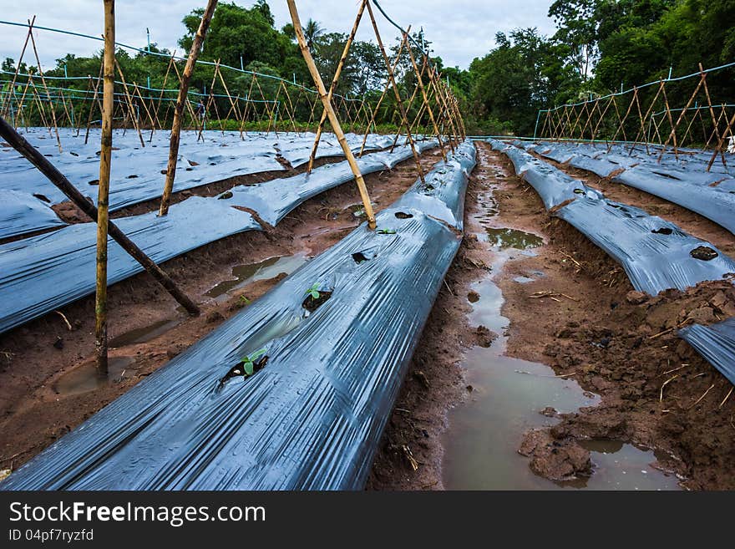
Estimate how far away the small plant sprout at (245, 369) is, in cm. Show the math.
Edges: (216, 389), (267, 353)
Actual span ≈ 26.8 cm
Span in pixels = sqrt((267 - 216)^2 + (389 - 353)^2) = 62 px
Focal length ≈ 420 px
Distance = focal length * actual span / span in pixels = 420 * 26.8 / 62 = 181.5 cm
